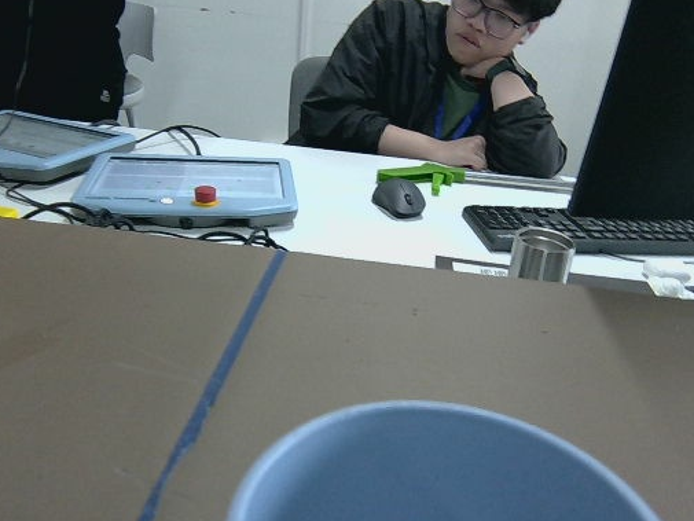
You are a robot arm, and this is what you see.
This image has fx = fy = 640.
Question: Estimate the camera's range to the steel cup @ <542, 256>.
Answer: Around 68.6 cm.

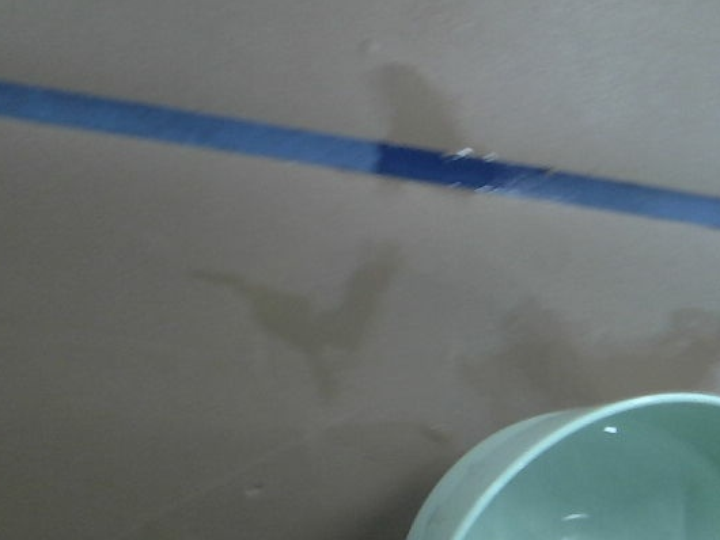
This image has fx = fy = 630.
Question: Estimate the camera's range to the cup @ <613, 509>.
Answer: Around 18.7 cm.

